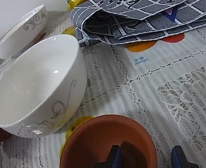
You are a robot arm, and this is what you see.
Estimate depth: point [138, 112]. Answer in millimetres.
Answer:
144 mm.
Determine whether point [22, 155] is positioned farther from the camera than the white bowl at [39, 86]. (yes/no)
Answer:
No.
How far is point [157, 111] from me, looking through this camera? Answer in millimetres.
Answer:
136 mm.
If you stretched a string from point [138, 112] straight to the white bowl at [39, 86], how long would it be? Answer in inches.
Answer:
5.2 in.
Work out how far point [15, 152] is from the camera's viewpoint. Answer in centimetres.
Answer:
17.5 cm.
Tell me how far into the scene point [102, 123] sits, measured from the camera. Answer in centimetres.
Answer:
11.8 cm.
